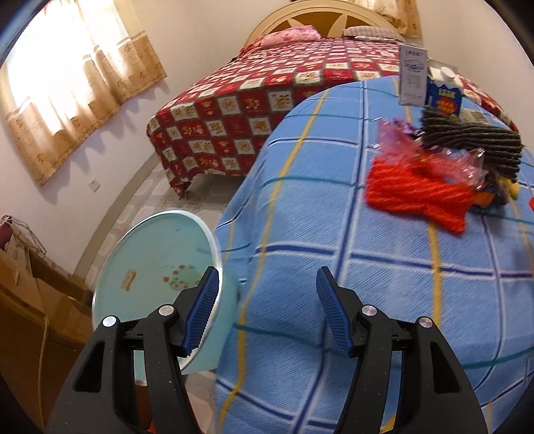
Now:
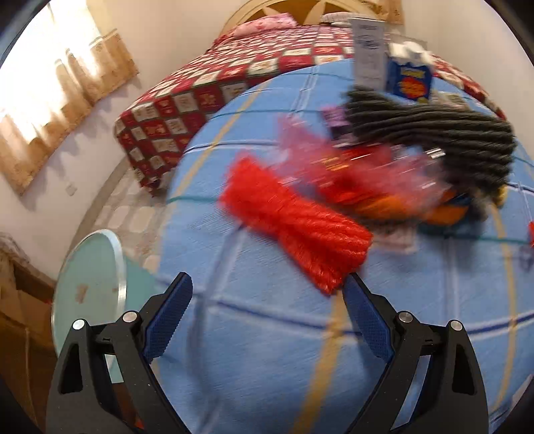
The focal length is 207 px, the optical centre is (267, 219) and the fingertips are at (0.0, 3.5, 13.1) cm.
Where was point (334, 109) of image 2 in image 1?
[401, 120]
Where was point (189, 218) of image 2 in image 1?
[305, 193]
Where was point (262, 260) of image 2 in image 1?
[379, 223]
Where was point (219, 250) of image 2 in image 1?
[344, 217]
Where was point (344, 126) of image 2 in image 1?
[413, 133]
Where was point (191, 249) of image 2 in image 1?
[316, 216]
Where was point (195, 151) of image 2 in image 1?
[284, 142]
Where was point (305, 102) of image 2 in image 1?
[367, 112]
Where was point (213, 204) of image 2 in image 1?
[324, 182]
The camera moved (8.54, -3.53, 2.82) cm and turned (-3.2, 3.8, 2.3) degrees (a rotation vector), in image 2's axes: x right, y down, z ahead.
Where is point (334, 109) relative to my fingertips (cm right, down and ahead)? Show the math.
Match in image 1: (401, 120)
Lens distortion: too large to triangulate
Depth ≈ 16.7 cm
Right of the camera ≈ 6.4 cm
Down from the camera ≈ -10.4 cm
Offset = (right, down, depth) - fingertips = (6.4, -10.4, 16.7) - (0.0, 3.5, 13.1) = (6.4, -13.9, 3.6) cm
Between the fingers? no
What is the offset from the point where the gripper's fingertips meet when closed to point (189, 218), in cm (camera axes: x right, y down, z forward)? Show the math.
Match in image 1: (305, 193)
Lens distortion: small
With the camera's turn undone = (305, 193) rotated by (3.2, -3.8, -2.3) degrees = (290, 180)
Shift in x = 290 - 189 = 101 px
Pixels from centre = 290 - 267 = 23 px
Depth = (focal length × move right - pixels from centre × move ahead) / shift = (207 × 8.54 - 23 × 2.82) / 101 = (1767.78 - 64.86) / 101 = 1702.92 / 101 = 16.9 cm
Right of the camera ≈ -6.7 cm
Down from the camera ≈ -0.1 cm
Offset = (right, down, depth) - fingertips = (-6.7, -0.1, 16.9) - (0.0, 3.5, 13.1) = (-6.7, -3.6, 3.8) cm
Between the fingers? no
